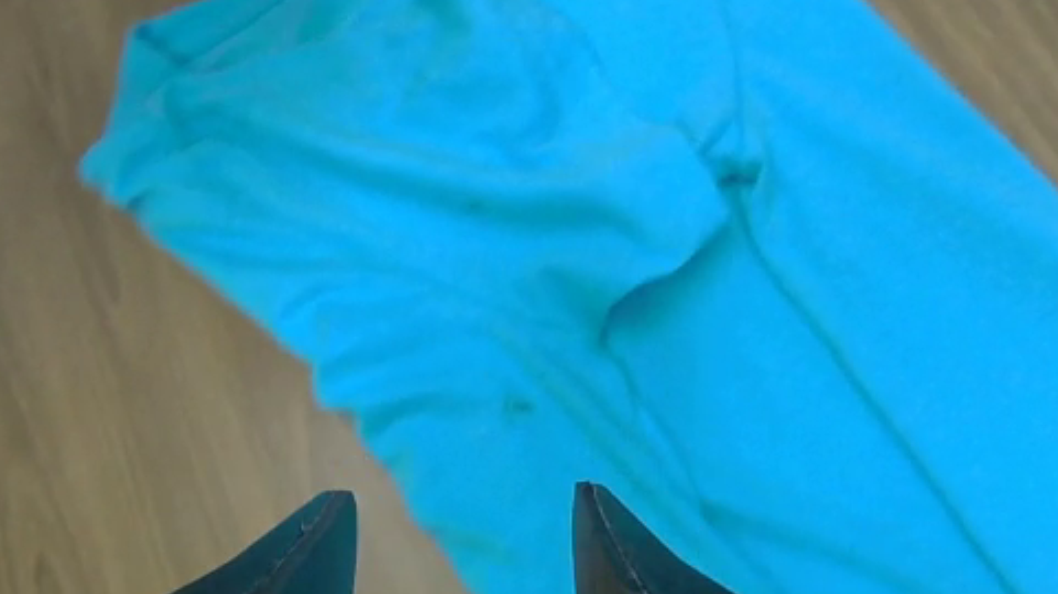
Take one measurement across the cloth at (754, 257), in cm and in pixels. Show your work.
Physical span ~ 23.0 cm
Opposite edges: (426, 527), (953, 95)
Span in pixels = sqrt((953 - 426)**2 + (527 - 95)**2) = 681 px
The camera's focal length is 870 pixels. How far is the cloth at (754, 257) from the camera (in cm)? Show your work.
Distance = focal length * physical span / span in pixels = 870 * 23.0 / 681 = 29.4 cm
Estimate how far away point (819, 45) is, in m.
0.30
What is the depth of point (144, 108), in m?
0.36
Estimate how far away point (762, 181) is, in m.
0.29
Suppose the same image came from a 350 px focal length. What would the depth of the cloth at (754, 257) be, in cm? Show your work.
Distance = focal length * physical span / span in pixels = 350 * 23.0 / 681 = 11.8 cm
